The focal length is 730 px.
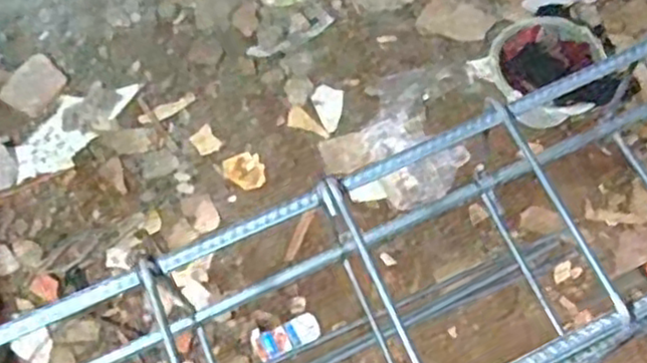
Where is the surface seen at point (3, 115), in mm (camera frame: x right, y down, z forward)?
(-771, -159, 1843)

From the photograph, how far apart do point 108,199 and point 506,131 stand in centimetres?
93.5

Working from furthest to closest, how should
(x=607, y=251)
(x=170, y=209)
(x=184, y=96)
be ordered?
(x=184, y=96)
(x=170, y=209)
(x=607, y=251)

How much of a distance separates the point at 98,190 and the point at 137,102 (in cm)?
25.3

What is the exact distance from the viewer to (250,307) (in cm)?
150.9

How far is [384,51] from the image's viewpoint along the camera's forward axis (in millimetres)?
1870

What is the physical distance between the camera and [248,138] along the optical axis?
1.729 meters

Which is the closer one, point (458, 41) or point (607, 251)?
point (607, 251)

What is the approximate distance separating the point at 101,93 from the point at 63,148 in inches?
6.87

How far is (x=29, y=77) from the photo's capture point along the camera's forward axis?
6.265ft

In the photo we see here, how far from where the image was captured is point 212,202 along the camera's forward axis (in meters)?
1.686

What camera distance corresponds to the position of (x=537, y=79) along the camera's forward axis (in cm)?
160.2

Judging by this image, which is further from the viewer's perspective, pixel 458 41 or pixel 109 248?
pixel 458 41

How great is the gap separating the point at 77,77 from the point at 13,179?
0.308 meters

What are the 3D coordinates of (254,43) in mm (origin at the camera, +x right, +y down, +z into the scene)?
(-176, -358, 1919)

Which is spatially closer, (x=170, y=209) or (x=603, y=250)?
(x=603, y=250)

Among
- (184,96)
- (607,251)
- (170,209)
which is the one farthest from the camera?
(184,96)

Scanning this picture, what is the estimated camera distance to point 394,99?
177.9cm

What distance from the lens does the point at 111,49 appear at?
1.925m

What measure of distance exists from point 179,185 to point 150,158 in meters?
0.105

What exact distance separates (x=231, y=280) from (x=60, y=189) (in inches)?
18.75

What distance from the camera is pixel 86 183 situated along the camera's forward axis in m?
1.740

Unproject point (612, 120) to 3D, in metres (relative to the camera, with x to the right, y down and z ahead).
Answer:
(0.668, -0.141, 1.638)
